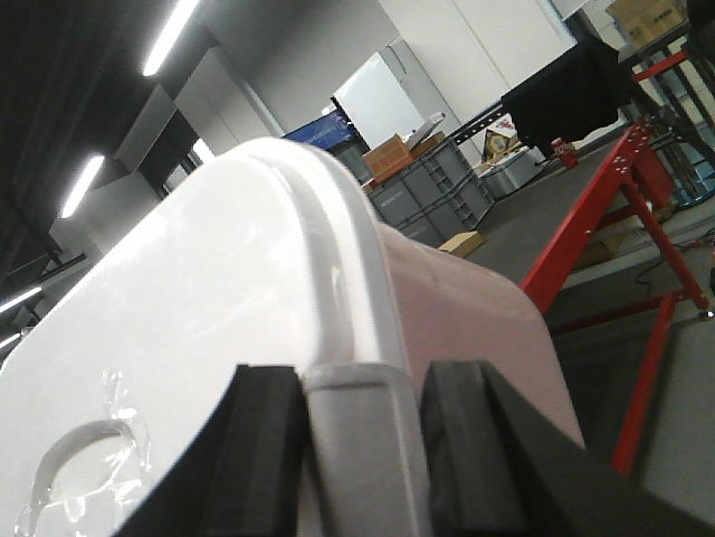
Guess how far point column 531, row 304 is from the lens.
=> 28.4 centimeters
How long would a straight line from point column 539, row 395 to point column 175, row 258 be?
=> 17.0 centimeters
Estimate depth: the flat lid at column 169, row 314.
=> 17.2 centimeters
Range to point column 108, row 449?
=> 17.5 centimeters
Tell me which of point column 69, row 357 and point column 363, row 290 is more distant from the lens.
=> point column 69, row 357
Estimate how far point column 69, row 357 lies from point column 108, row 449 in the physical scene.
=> 4.1 centimeters
